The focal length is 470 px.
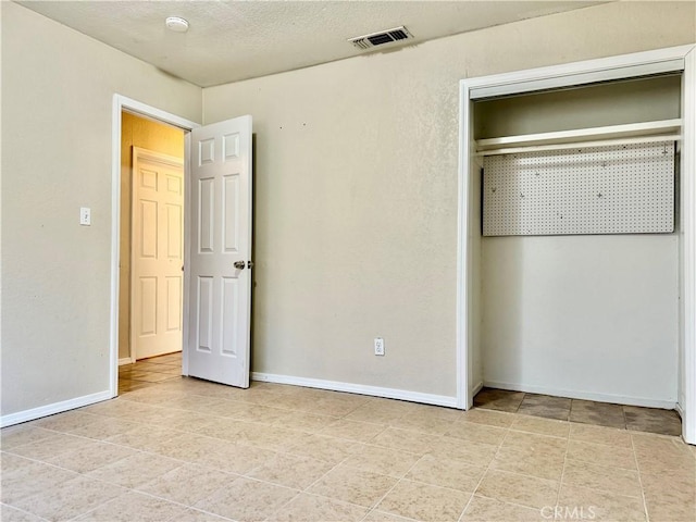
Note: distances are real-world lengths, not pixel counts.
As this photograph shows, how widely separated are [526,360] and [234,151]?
9.04ft

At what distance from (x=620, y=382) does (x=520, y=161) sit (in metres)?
1.73

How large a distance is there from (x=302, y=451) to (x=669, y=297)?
8.58 ft

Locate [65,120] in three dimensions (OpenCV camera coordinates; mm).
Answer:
(-1786, -891, 2984)

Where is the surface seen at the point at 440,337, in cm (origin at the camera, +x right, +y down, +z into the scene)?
(62, 51, 314)

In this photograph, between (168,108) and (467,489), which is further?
(168,108)

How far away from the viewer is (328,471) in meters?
2.11

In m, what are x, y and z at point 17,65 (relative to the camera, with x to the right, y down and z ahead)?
(-1.92, -1.13, 2.74)

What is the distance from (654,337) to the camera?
3195mm

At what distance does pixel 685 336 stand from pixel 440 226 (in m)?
1.48

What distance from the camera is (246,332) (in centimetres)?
354

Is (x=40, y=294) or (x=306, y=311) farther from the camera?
(x=306, y=311)

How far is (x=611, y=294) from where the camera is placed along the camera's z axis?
333 centimetres

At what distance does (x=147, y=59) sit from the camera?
11.4 feet

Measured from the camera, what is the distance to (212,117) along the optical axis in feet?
13.3

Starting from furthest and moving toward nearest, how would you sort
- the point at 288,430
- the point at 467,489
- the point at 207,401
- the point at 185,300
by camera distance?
the point at 185,300, the point at 207,401, the point at 288,430, the point at 467,489

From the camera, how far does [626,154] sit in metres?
3.26

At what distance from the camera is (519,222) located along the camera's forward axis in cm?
359

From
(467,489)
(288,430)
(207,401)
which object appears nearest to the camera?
(467,489)

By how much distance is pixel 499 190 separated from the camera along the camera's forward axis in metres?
3.66

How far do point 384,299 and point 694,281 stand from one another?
1780 mm

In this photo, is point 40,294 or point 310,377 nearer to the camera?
point 40,294

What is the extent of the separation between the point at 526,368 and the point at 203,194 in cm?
289
